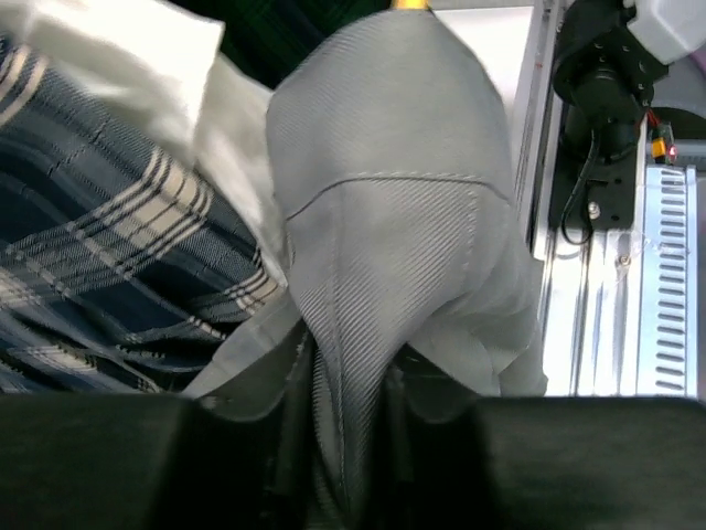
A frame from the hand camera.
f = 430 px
**Question:** So how far away from us is the surface at (560,126) in this picture, in cm? Format: JSON
**Answer:** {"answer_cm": 45.4}

**Question:** Is the surface at (188,255) farther from the camera than the surface at (87,83), or is it the other way around? Format: JSON
**Answer:** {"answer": "surface at (188,255)"}

**Question:** Does the surface at (32,425) sit beyond the 7.3 cm mark from the camera? Format: JSON
**Answer:** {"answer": false}

**Question:** How far away does the surface at (535,208) sit from the point where this was shot, in cm? Format: JSON
**Answer:** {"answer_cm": 42.1}

**Question:** What's the depth of the surface at (557,388) in this frame, in cm? Format: JSON
**Answer:** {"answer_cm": 34.8}

